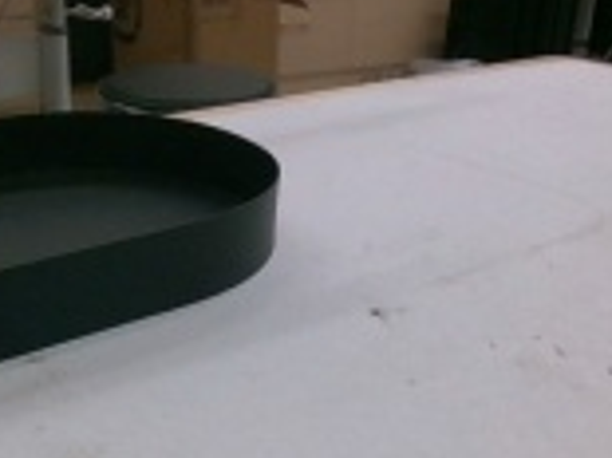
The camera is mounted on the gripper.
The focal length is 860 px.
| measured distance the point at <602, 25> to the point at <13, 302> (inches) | 150.4 |
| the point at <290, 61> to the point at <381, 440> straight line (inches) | 118.1 |
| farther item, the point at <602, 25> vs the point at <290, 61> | point at <602, 25> |
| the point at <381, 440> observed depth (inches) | 9.1 |
